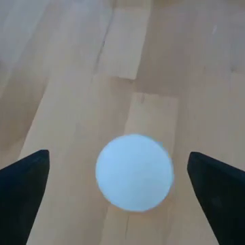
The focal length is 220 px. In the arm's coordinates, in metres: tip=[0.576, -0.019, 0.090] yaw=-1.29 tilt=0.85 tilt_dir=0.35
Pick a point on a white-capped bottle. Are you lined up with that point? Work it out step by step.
White-capped bottle: at (134, 171)
Where the gripper would land, going straight down: (119, 174)
Error right in the picture ~ 0.009 m
Error up in the picture ~ 0.002 m
Picture right, in the arm's axes = (cos(yaw), sin(yaw)) = (cos(-1.29), sin(-1.29)) = (0.277, -0.961)
Picture up, in the arm's axes = (-sin(yaw), cos(yaw)) = (0.961, 0.277)
Move = error right * picture right + error up * picture up = 0.009 * (0.277, -0.961) + 0.002 * (0.961, 0.277) = (0.004, -0.008) m
Target = tip + move = (0.576, -0.019) + (0.004, -0.008) = (0.580, -0.027) m
Length of the move = sqrt(0.004**2 + (-0.008)**2) = 0.009 m
Lined up (within 0.02 m)? 0.009 < 0.02, so yes
